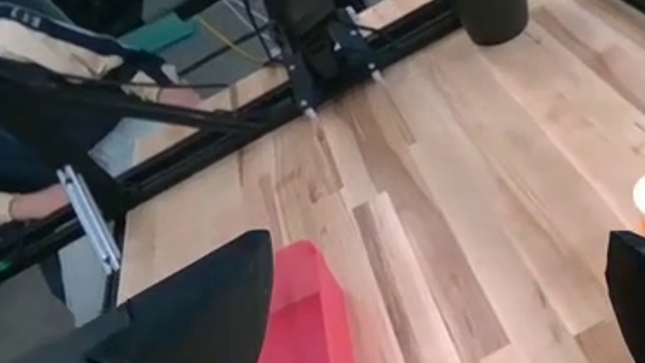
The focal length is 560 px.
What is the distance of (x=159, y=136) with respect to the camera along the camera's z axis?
940mm

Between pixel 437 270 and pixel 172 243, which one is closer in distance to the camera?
pixel 437 270

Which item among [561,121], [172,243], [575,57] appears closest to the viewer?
[561,121]

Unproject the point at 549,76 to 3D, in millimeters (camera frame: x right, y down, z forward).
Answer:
(262, -121, 613)

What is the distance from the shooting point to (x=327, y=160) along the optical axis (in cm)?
71.1

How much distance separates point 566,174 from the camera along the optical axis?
1.694ft

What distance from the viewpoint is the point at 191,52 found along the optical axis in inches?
130.38

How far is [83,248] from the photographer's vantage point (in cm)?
134.0

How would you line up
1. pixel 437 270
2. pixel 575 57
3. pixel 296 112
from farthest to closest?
pixel 296 112 > pixel 575 57 > pixel 437 270

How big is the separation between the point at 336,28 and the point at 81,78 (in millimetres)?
1021

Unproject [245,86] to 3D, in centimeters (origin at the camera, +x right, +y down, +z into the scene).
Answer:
(-12.6, -15.8, 94.6)

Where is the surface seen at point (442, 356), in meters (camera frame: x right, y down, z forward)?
(0.101, 0.146, 0.464)

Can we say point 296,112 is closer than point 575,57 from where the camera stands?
No

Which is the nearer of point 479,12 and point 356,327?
point 356,327

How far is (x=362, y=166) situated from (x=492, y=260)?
0.733ft

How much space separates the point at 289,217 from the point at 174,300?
597 mm

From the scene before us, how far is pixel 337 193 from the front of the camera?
66.1 centimetres

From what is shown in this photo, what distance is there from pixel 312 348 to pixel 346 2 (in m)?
0.895

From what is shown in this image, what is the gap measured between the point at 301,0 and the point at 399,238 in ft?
1.009

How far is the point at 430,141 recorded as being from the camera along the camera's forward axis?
639 mm

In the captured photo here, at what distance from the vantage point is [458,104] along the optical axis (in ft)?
2.160

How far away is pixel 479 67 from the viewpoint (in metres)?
0.684

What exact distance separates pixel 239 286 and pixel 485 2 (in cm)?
63.4
